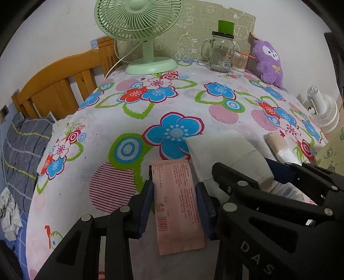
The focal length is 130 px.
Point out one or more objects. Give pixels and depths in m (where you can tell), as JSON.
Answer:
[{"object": "tabletop", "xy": [120, 120], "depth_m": 0.193}, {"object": "purple plush toy", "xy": [269, 62], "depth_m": 0.313}, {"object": "glass jar", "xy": [221, 54]}, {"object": "flat pink packet", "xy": [177, 206], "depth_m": 0.105}, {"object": "green fan", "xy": [140, 34]}]

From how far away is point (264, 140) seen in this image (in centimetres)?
17.0

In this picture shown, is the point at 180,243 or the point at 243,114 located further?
the point at 243,114

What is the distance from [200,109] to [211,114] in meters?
0.02

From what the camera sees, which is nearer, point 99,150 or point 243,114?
point 99,150

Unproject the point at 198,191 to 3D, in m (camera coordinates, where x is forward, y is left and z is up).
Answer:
(0.103, -0.021, -0.033)

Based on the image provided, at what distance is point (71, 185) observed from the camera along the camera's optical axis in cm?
12.3

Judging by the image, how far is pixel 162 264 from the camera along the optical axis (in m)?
0.08

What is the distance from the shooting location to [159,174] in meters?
0.12

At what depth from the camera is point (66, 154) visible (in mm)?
151

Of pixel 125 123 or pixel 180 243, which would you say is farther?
pixel 125 123

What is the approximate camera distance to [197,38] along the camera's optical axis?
373mm

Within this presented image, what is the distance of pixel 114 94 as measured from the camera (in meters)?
0.26

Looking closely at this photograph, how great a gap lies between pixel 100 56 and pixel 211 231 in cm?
60.0

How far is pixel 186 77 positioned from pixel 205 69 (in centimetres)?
11.9

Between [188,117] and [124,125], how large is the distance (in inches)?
3.87

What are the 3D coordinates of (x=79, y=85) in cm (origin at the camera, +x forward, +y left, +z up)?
(45.4, 44.4, 31.0)

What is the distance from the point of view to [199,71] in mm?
347
